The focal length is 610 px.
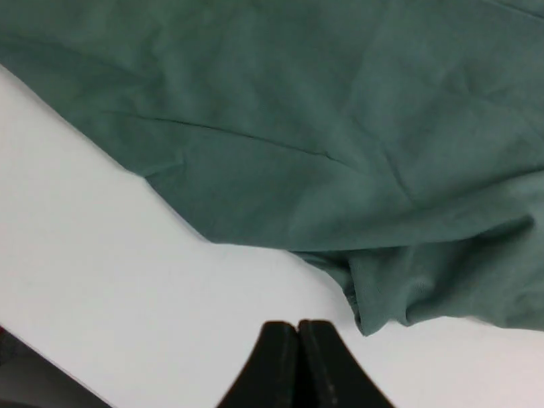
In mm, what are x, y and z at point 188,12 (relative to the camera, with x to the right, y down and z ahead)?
(-46, -105, 335)

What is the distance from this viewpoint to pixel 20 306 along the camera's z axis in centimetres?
35.2

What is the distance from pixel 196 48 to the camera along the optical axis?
1.088ft

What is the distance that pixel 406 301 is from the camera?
0.27 meters

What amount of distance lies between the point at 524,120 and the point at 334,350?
225 mm

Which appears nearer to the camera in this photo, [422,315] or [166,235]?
[422,315]

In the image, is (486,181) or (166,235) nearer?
(486,181)

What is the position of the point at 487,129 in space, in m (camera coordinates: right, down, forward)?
(0.103, -0.036, 0.289)

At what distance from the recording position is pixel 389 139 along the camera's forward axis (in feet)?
0.98

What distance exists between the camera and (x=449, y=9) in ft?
0.99

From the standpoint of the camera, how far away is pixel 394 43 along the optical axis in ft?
1.00

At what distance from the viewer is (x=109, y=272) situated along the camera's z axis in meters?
0.34

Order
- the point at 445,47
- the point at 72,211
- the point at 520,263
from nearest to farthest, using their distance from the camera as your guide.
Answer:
the point at 520,263 < the point at 445,47 < the point at 72,211

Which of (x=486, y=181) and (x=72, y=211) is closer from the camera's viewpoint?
(x=486, y=181)

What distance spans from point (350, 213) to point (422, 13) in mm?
107

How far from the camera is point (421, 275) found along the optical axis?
27.5 cm

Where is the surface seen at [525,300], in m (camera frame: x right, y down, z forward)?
(0.112, 0.043, 0.268)

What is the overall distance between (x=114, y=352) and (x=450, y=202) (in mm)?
194

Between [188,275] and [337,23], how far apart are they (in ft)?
0.50

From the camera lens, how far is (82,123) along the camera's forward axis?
34.4 cm

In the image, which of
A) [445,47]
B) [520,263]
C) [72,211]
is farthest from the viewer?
[72,211]

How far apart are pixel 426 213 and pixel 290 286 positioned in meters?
0.08

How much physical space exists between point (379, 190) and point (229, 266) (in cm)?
8.8
